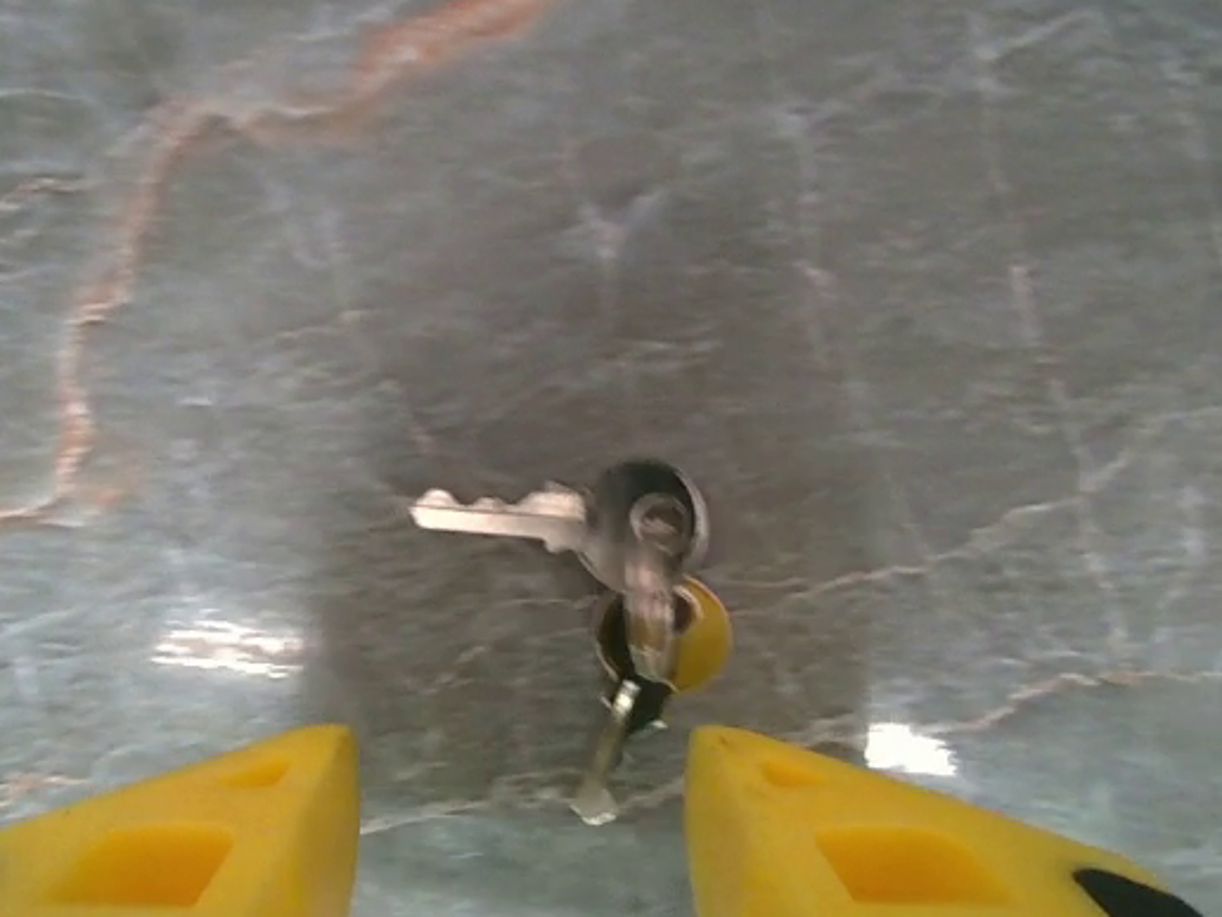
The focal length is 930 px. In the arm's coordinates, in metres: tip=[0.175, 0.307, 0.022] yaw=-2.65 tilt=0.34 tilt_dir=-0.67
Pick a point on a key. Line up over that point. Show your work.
Key: at (507, 517)
Going straight down, the gripper lands at: (536, 728)
Gap right in the picture ≈ -0.003 m
Gap up in the picture ≈ 0.024 m
Picture right, in the arm's axes = (cos(yaw), sin(yaw)) = (cos(-2.65), sin(-2.65)) = (-0.882, -0.472)
Picture up, in the arm's axes = (-sin(yaw), cos(yaw)) = (0.472, -0.882)
Move = gap right × picture right + gap up × picture up = -0.003 × (-0.882, -0.472) + 0.024 × (0.472, -0.882) = (0.014, -0.020) m
Goal = tip + move = (0.175, 0.307) + (0.014, -0.020) = (0.189, 0.287) m
Distance to move = √(0.014² + (-0.020)²) = 0.024 m
Lined up to begin with (within 0.02 m)? 0.024 ≥ 0.02, so no
